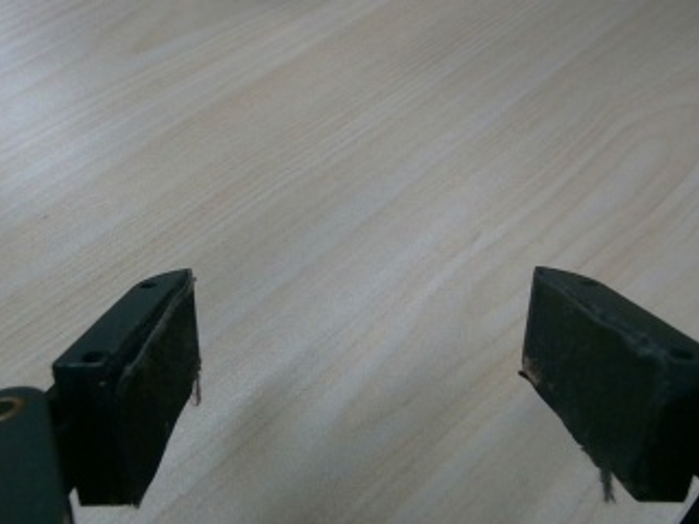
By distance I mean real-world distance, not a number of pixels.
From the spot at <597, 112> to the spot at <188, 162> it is 15.1 cm.
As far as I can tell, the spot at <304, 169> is 16.5 cm from the camera.
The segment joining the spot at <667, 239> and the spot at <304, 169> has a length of 11.8 cm.
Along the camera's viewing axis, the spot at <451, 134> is 17.4 cm out.
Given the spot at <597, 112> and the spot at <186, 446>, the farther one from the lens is the spot at <597, 112>.
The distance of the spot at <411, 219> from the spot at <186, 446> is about 9.3 cm.
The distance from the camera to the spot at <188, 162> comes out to 16.7 cm.
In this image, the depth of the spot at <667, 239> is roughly 15.1 cm.
